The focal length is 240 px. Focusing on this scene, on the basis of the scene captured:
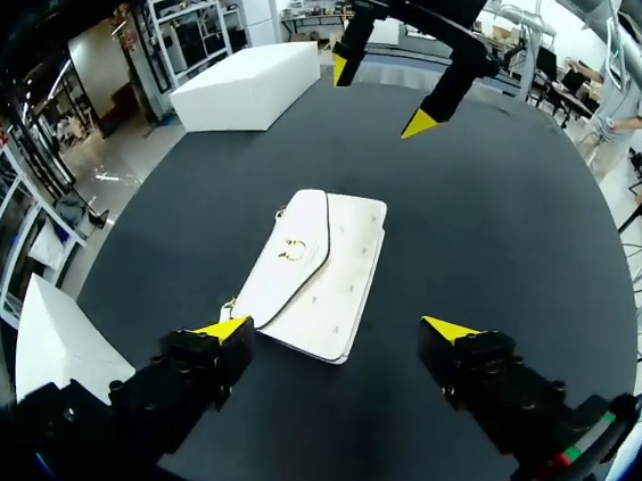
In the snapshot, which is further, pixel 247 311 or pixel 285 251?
pixel 285 251

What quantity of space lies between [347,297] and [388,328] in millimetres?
78

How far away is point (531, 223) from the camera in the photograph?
12.52 inches

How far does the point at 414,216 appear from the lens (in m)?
0.35

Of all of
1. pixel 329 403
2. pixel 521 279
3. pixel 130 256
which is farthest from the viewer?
pixel 130 256

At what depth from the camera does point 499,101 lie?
0.59 m

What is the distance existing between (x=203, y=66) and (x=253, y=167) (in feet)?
11.00

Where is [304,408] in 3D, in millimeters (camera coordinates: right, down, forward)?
(-22, 193, 227)

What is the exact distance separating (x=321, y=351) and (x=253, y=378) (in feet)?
0.36

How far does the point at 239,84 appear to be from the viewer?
17.12 inches

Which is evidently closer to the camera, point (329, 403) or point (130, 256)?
point (329, 403)

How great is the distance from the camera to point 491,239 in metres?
0.31

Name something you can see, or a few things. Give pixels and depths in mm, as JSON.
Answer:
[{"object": "bag", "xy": [320, 273], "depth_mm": 259}]

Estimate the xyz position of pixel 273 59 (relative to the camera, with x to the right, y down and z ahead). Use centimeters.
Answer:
(-13.1, -46.7, 48.8)

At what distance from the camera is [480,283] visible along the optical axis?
28.1 cm

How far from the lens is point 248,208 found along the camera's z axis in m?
0.40

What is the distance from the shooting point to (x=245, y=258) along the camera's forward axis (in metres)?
0.34

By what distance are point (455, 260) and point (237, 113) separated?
563 millimetres
